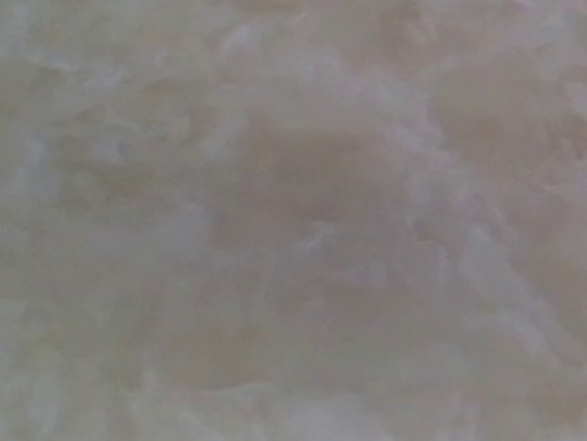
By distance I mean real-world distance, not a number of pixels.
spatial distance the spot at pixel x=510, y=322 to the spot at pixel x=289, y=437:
3.5 in
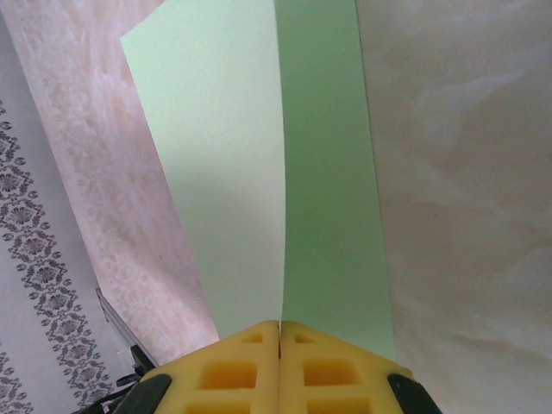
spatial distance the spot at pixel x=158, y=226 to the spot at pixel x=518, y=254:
9.2 in
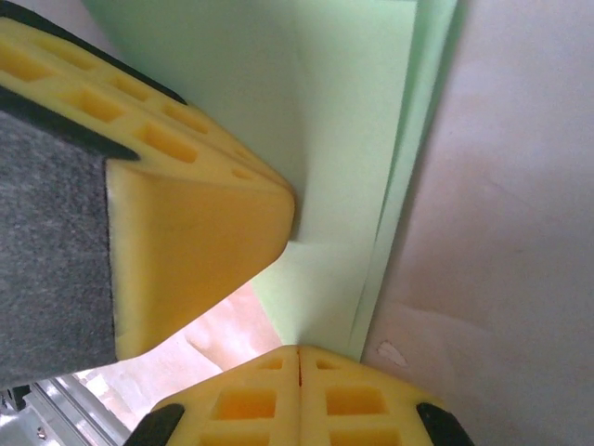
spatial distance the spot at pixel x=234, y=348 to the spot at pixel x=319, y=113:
2.9 in
